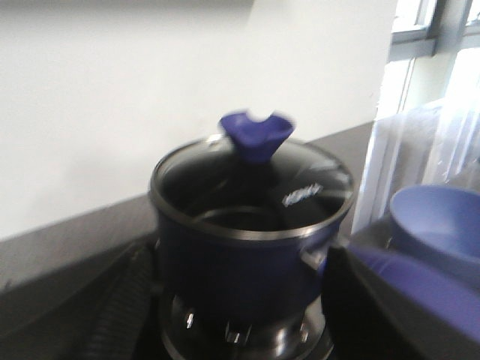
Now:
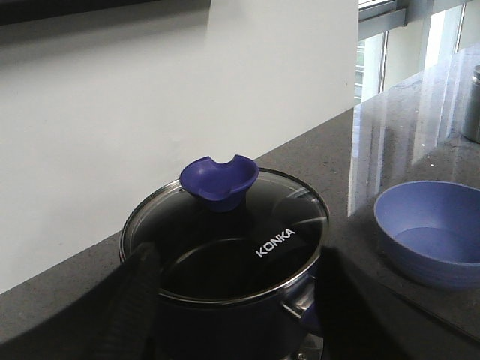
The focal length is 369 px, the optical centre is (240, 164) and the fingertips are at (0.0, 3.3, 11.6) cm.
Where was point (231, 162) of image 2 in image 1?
[266, 121]
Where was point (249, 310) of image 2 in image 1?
[267, 253]
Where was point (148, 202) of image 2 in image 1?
[179, 151]
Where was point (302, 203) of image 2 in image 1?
[327, 172]
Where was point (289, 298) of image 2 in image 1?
[307, 250]
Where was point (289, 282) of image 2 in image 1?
[311, 231]
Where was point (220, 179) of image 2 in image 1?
[257, 130]
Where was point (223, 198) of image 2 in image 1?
[259, 143]
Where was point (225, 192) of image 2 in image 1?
[262, 138]
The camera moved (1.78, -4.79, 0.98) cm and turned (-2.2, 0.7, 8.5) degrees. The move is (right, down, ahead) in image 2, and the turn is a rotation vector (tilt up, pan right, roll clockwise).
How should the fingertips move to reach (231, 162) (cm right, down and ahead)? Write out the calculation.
Same point in image 1: (266, 121)
Lens distortion: small
With the camera's turn undone = (266, 121) rotated by (2.2, -0.7, -8.5) degrees = (254, 104)
Parallax in y = 104 - 162 = -58 px
Pixels from centre = 104 - 164 = -60 px
Depth = (focal length × move down - pixels from centre × move ahead) / parallax = (369 × (-4.79) - (-60) × 0.98) / (-58) = (-1767.51 - (-58.8)) / (-58) = -1708.71 / (-58) = 29.5 cm
Right of the camera = (x - centre x) × depth / focal length = (231 - 240) × 29.5 / 369 = -0.7 cm
Down from the camera = (y - centre y) × depth / focal length = (162 - 164) × 29.5 / 369 = -0.2 cm
Offset = (right, down, depth) - fingertips = (-0.7, -0.2, 29.5) - (0.0, 3.3, 11.6) = (-0.7, -3.5, 17.9) cm
Would the fingertips close on that exact spot? no
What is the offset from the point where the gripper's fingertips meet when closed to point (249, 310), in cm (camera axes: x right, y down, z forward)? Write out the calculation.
Same point in image 1: (267, 253)
Lens distortion: small
With the camera's turn undone = (267, 253) rotated by (2.2, -0.7, -8.5) degrees = (274, 234)
Parallax in y = 234 - 310 = -76 px
Pixels from centre = 234 - 164 = 70 px
Depth = (focal length × move down - pixels from centre × move ahead) / parallax = (369 × (-4.79) - 70 × 0.98) / (-76) = (-1767.51 - 68.6) / (-76) = -1836.11 / (-76) = 24.2 cm
Right of the camera = (x - centre x) × depth / focal length = (249 - 240) × 24.2 / 369 = 0.6 cm
Down from the camera = (y - centre y) × depth / focal length = (310 - 164) × 24.2 / 369 = 9.6 cm
Offset = (right, down, depth) - fingertips = (0.6, 9.6, 24.2) - (0.0, 3.3, 11.6) = (0.6, 6.3, 12.6) cm
Would the fingertips close on that exact spot? no
